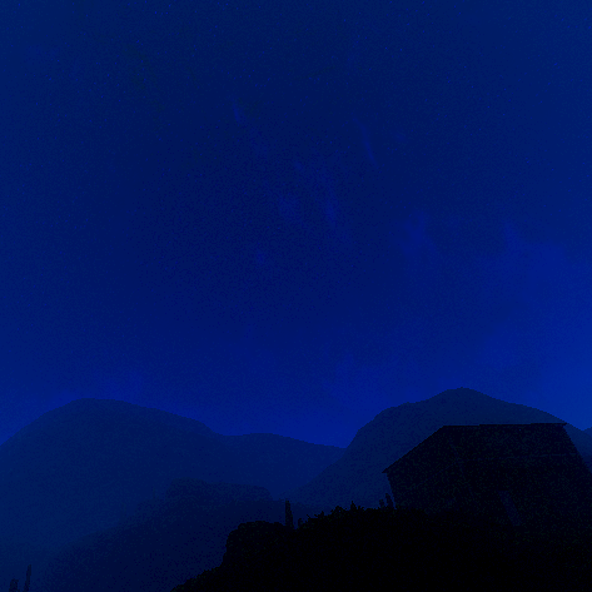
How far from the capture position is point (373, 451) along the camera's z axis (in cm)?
6780

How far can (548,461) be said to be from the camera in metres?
26.4

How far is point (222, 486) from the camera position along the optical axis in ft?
212

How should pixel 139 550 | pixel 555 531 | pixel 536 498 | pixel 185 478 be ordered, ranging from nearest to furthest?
pixel 555 531
pixel 536 498
pixel 139 550
pixel 185 478

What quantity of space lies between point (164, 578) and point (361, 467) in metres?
36.1

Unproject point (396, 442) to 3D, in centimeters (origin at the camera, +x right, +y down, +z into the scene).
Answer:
(1644, 2483, 6601)

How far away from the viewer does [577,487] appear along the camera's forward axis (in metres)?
25.6

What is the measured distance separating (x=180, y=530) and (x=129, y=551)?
6.34 m

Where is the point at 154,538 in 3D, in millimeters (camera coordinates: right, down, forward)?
(-17271, 29822, 46318)

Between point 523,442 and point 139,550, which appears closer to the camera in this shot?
point 523,442

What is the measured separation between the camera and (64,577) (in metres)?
45.5

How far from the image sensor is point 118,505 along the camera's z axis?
73.2 metres

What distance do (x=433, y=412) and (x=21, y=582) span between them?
6670 centimetres

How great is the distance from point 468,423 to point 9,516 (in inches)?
3305

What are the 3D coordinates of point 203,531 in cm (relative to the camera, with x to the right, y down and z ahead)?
(-1125, 2868, 4625)

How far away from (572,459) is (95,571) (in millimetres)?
50426

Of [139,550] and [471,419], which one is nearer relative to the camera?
[139,550]

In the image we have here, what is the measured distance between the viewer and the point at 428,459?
26710 mm

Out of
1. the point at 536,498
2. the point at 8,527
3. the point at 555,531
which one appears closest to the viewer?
the point at 555,531

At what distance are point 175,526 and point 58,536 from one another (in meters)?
34.8

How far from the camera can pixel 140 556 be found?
1742 inches

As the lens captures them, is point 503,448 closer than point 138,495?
Yes

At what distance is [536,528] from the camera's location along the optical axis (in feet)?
63.9
